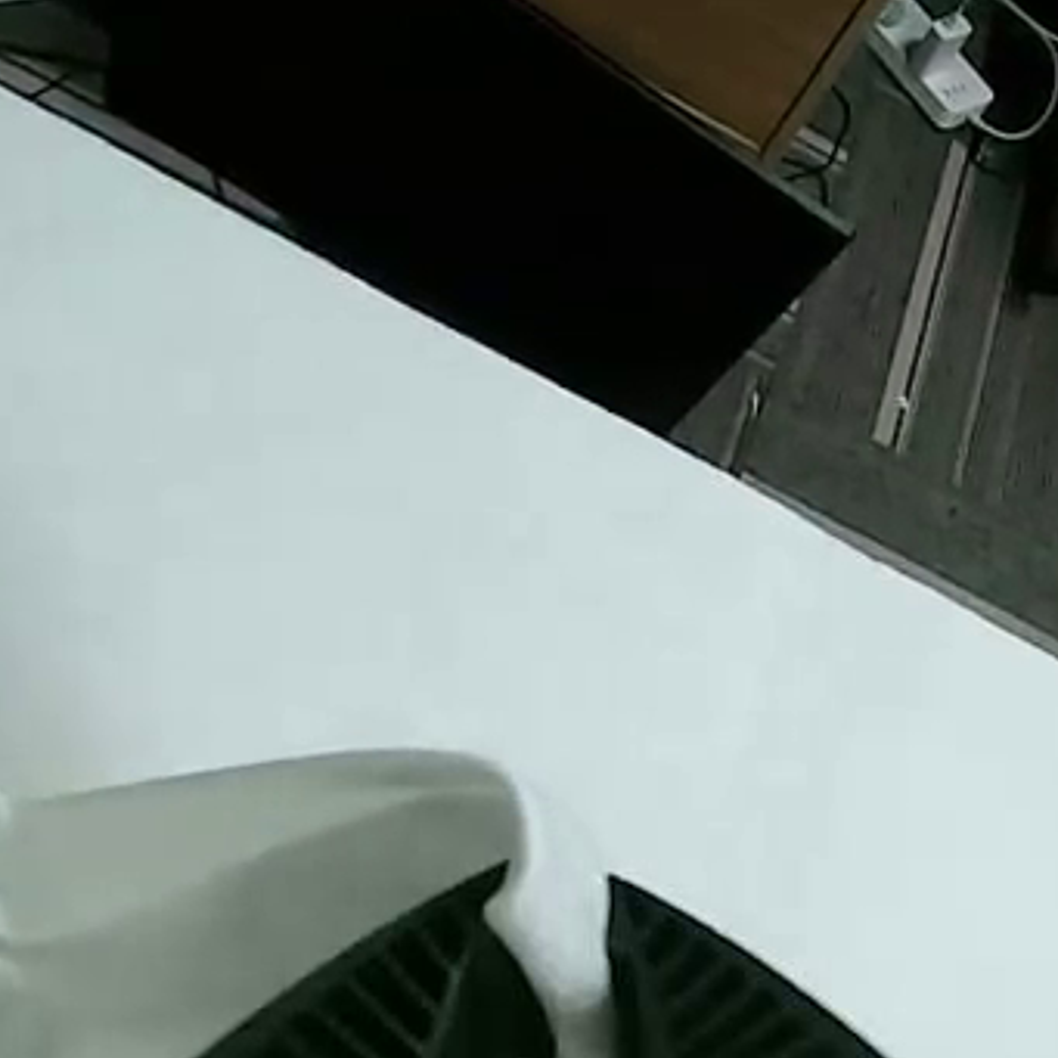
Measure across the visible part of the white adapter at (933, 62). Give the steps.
Actual span: about 10.9 cm
Endpoints: (900, 87), (969, 35)
Span in pixels = sqrt((969 - 900)^2 + (87 - 35)^2) = 86 px
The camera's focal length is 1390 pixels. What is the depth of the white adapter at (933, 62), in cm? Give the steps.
Distance = focal length * actual span / span in pixels = 1390 * 10.9 / 86 = 176.2 cm
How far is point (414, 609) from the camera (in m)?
0.342
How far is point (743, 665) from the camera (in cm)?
37.4
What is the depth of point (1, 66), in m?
1.111
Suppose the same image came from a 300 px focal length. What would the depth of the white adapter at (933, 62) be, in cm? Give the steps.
Distance = focal length * actual span / span in pixels = 300 * 10.9 / 86 = 38.0 cm
